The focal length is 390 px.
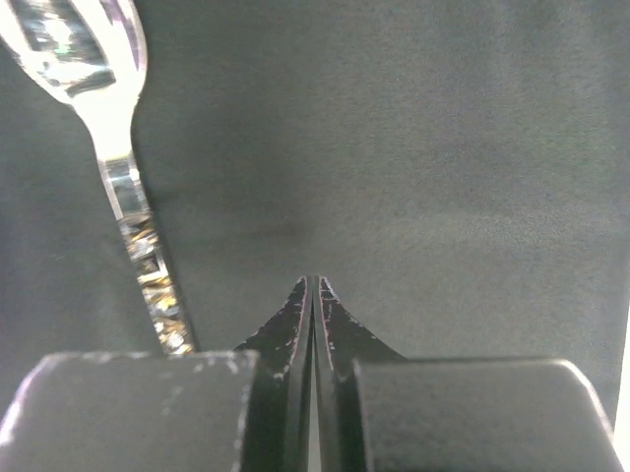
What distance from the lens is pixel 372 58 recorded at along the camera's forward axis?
5.38 inches

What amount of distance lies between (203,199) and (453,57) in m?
0.11

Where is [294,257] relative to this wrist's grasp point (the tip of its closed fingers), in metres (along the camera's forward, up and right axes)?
(0.013, 0.011, -0.008)

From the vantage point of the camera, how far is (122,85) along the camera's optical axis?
13.2 cm

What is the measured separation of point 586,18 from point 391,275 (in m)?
0.12

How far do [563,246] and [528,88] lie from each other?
0.07 metres

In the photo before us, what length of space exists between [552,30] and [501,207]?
0.07 metres

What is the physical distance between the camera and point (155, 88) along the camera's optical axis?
0.14 metres

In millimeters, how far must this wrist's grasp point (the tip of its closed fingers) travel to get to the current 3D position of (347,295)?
27

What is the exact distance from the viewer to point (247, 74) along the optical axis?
0.14 meters

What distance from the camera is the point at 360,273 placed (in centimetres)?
16.7

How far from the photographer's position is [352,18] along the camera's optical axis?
0.432 ft

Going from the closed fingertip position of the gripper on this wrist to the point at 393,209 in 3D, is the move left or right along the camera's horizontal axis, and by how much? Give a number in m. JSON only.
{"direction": "right", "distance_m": 0.033}

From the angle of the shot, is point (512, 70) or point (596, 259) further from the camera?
point (596, 259)

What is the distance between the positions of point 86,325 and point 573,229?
0.22m

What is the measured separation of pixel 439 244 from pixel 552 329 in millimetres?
77

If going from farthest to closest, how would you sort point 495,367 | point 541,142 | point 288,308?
point 541,142 → point 288,308 → point 495,367

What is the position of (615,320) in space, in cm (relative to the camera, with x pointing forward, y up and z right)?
(18.5, -3.9, 14.6)

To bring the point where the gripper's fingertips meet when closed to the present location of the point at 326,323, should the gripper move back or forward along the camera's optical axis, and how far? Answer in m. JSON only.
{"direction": "back", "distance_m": 0.054}

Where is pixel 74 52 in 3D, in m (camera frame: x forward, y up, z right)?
(0.123, 0.061, -0.078)

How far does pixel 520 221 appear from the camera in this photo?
16.3 cm

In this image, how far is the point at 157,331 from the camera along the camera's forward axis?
0.17 m

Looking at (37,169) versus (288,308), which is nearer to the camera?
(288,308)

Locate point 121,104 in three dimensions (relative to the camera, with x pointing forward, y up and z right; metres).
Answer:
(0.135, 0.048, -0.069)

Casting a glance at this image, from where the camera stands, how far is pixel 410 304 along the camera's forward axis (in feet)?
0.57

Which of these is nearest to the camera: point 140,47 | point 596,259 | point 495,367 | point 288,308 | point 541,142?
point 495,367

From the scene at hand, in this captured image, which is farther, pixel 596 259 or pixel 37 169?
pixel 596 259
